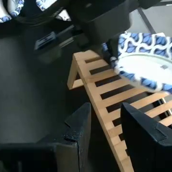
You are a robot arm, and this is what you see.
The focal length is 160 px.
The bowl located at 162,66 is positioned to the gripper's right.
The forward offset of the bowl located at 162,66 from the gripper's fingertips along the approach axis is 214 millimeters.
